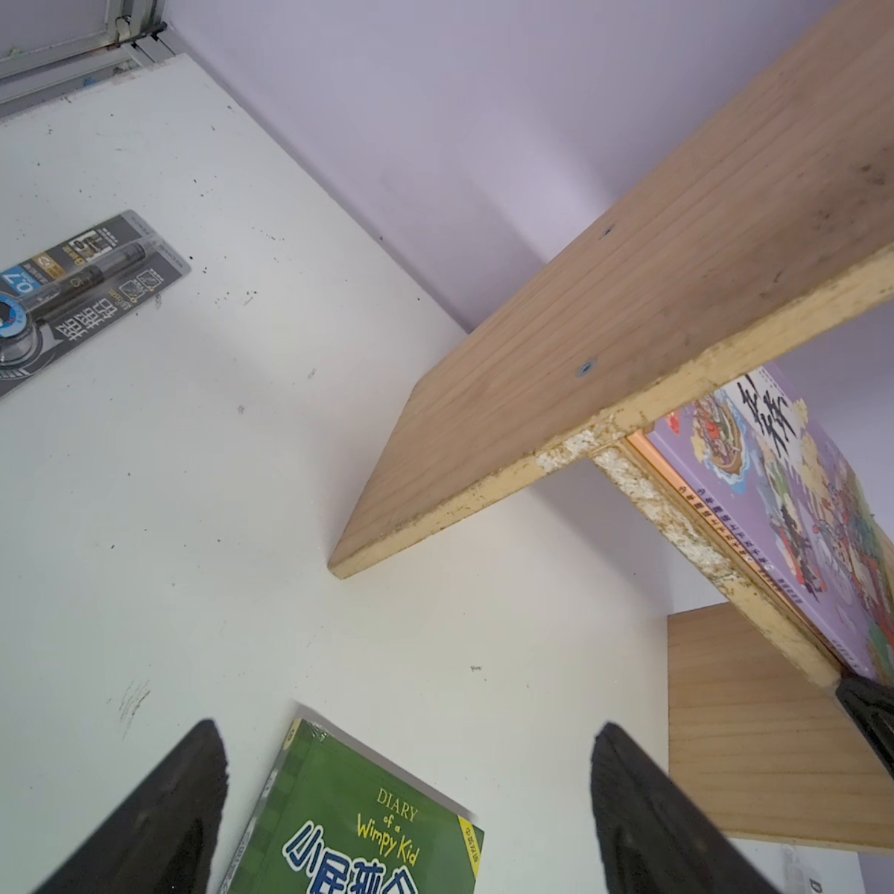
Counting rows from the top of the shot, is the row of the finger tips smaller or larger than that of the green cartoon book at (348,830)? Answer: smaller
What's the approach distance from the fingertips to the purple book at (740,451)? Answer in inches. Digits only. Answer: 6.0
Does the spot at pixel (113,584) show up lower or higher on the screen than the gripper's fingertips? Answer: higher
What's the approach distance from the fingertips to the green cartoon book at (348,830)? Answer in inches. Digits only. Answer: 3.9
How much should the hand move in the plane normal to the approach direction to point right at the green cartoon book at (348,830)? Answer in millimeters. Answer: 34 left and 212 down
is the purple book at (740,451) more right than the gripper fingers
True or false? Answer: true
